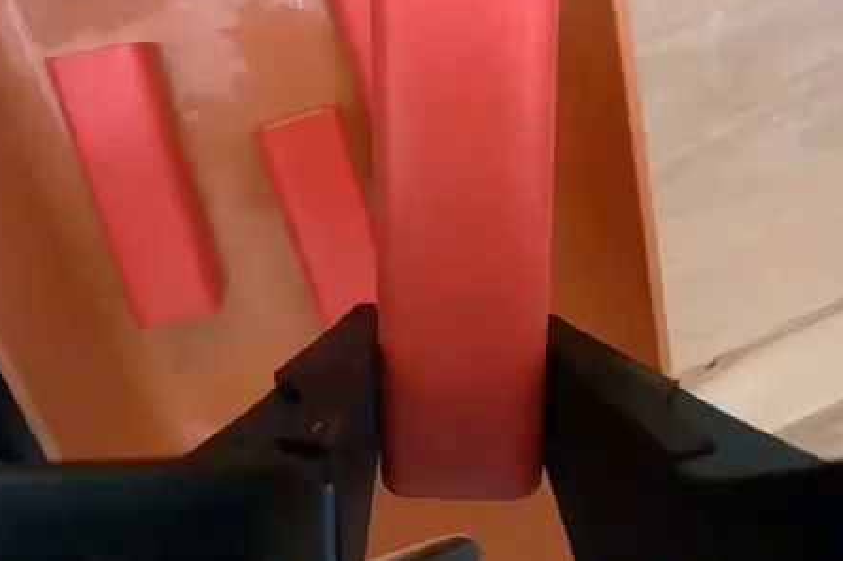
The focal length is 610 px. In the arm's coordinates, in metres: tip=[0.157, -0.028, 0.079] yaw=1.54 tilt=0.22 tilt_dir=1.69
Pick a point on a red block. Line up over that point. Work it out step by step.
Red block: at (465, 214)
Going straight down, the gripper lands at: (456, 342)
Error right in the picture ≈ -0.006 m
Error up in the picture ≈ 0.029 m
Picture right, in the arm's axes = (cos(yaw), sin(yaw)) = (cos(1.54), sin(1.54)) = (0.031, 1.000)
Picture up, in the arm's axes = (-sin(yaw), cos(yaw)) = (-1.000, 0.031)
Move = error right · picture right + error up · picture up = -0.006 · (0.031, 1.000) + 0.029 · (-1.000, 0.031) = (-0.029, -0.005) m
New position = tip + move = (0.157, -0.028) + (-0.029, -0.005) = (0.128, -0.033) m
Distance to move = √((-0.029)² + (-0.005)²) = 0.029 m
Already lined up (within 0.02 m)? 0.029 ≥ 0.02, so no
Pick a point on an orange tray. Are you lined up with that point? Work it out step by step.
Orange tray: at (51, 357)
Going straight down, the gripper lands at: (456, 342)
Error right in the picture ≈ -0.084 m
Error up in the picture ≈ -0.020 m
Picture right, in the arm's axes = (cos(yaw), sin(yaw)) = (cos(1.54), sin(1.54)) = (0.031, 1.000)
Picture up, in the arm's axes = (-sin(yaw), cos(yaw)) = (-1.000, 0.031)
Move = error right · picture right + error up · picture up = -0.084 · (0.031, 1.000) + (-0.020) · (-1.000, 0.031) = (0.017, -0.085) m
New position = tip + move = (0.157, -0.028) + (0.017, -0.085) = (0.174, -0.113) m
Distance to move = √(0.017² + (-0.085)²) = 0.087 m
Lined up (within 0.02 m)? 0.087 ≥ 0.02, so no
